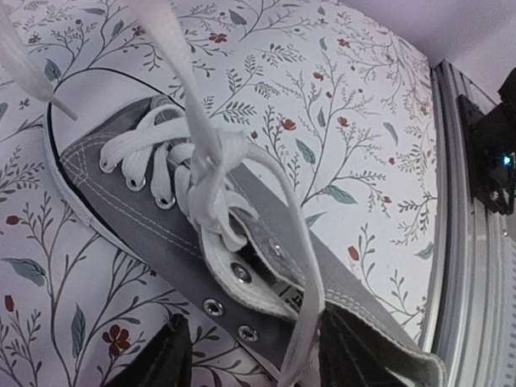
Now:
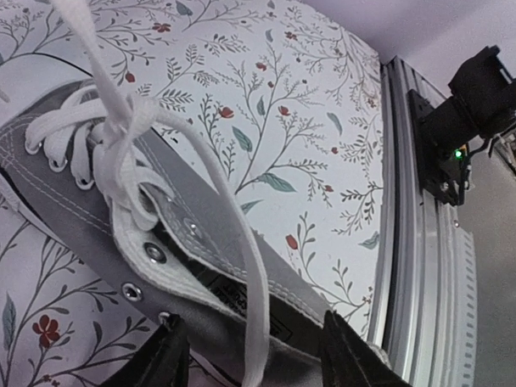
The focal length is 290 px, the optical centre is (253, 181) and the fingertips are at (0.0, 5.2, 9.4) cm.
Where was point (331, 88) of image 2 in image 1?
[386, 97]
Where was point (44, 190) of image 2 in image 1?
[122, 209]
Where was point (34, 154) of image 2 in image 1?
[109, 173]
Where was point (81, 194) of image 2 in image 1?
[161, 213]
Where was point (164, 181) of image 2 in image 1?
[246, 201]
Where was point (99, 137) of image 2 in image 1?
[179, 159]
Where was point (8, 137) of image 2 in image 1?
[80, 154]
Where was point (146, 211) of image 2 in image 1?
[235, 235]
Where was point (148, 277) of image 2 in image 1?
[239, 297]
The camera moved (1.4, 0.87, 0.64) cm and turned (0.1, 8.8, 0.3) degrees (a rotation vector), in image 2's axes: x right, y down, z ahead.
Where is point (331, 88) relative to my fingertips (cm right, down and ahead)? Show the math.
Match in image 1: (386, 97)
Lens distortion: too large to triangulate
Depth ≈ 29.9 cm
Right of the camera ≈ 8.5 cm
Down from the camera ≈ -10.1 cm
Offset = (right, down, depth) - fingertips = (8.5, -10.1, 29.9) - (0.0, 5.2, 9.4) = (8.5, -15.3, 20.5) cm
Between the fingers? no
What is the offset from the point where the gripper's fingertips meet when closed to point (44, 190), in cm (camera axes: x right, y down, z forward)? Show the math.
Match in image 1: (122, 209)
Lens distortion: large, but it has little effect on this depth
With the camera's turn undone = (122, 209) rotated by (-0.1, -8.8, -0.3) degrees = (64, 213)
Shift in y = 213 - 190 = 23 px
Pixels from centre = 213 - 181 = 32 px
Depth = (focal length × move down - pixels from centre × move ahead) / shift = (290 × 0.87 - 32 × 0.64) / 23 = (252.3 - 20.48) / 23 = 231.82 / 23 = 10.1 cm
Right of the camera ≈ -8.9 cm
Down from the camera ≈ 0.4 cm
Offset = (right, down, depth) - fingertips = (-8.9, 0.4, 10.1) - (0.0, 5.2, 9.4) = (-8.9, -4.8, 0.7) cm
Between the fingers? no
